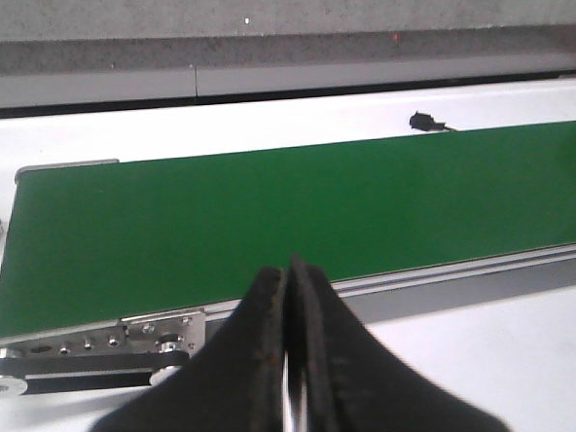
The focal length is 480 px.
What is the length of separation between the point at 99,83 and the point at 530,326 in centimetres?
49.6

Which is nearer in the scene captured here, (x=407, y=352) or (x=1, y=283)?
(x=1, y=283)

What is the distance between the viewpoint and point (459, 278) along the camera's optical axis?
0.379 meters

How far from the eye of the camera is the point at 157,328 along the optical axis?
1.046ft

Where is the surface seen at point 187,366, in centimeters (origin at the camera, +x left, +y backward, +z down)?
(1.5, -7.4, 2.3)

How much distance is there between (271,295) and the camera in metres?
0.103

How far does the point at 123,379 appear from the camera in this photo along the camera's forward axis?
31.5cm

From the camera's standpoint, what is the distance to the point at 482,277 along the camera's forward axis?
1.270 ft

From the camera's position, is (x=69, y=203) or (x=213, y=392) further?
(x=69, y=203)

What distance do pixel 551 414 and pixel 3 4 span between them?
1.981 feet

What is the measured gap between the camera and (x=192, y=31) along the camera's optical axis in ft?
1.703

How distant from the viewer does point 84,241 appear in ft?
1.136

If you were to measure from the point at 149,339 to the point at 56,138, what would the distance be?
11.82 inches

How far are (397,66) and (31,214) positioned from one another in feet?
1.516

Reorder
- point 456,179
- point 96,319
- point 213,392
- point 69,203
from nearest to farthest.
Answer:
point 213,392 → point 96,319 → point 69,203 → point 456,179

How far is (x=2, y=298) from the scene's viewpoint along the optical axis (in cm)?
31.1

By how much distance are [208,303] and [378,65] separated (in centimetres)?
41.2

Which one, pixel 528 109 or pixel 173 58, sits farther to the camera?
pixel 528 109

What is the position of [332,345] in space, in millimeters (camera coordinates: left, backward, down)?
(-7, -81, 22)

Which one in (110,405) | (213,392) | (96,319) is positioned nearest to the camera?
(213,392)

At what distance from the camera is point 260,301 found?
3.95 inches

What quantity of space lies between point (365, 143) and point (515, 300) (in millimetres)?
192

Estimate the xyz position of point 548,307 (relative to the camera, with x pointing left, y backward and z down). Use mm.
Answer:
(-228, -428, 80)
